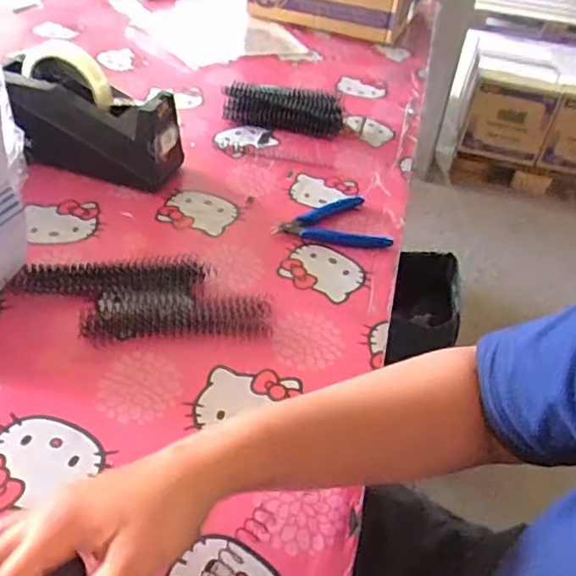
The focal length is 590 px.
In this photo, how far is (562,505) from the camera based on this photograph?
0.295 metres

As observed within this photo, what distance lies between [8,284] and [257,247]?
0.755ft

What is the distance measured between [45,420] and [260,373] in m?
0.162

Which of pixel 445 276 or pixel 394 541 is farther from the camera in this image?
pixel 445 276

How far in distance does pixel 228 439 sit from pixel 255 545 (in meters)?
0.102

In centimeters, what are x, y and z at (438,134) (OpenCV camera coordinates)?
(64.8, -66.2, 254.0)

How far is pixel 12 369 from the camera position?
451 mm

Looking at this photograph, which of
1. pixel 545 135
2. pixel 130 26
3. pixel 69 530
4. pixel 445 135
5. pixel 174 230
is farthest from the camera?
pixel 445 135

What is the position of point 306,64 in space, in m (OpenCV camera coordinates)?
(0.030, -0.369, 0.976)

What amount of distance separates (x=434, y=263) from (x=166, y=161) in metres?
0.941

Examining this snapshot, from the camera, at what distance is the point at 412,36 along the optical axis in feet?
3.532

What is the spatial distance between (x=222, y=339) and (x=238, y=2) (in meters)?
0.878

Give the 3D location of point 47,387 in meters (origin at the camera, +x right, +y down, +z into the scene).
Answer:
(-0.181, 0.075, 0.442)

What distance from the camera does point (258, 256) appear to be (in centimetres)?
58.4

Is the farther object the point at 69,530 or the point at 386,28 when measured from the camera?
the point at 386,28

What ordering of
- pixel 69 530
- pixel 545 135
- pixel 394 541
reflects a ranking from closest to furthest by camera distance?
pixel 69 530
pixel 394 541
pixel 545 135

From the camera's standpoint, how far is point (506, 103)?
7.028ft

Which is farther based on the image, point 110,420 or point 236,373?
point 236,373

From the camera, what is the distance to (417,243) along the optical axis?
2070 millimetres

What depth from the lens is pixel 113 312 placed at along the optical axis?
500 millimetres

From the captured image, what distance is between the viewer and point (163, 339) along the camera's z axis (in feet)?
1.592

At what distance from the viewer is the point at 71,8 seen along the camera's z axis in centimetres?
104.6

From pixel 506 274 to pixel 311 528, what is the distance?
183.0cm
